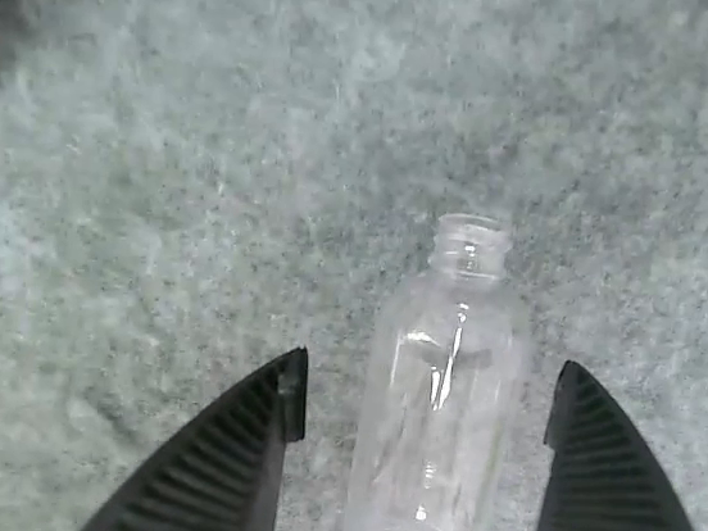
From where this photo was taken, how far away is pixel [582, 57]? 6.1 in
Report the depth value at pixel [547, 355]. 7.2 in
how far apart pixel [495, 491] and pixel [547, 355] 2.1 in
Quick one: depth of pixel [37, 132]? 6.2 in
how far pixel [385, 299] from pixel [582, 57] 3.4 in
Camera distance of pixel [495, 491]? 7.7 in
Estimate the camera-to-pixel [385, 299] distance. 6.8 in
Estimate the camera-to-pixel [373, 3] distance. 5.9 in
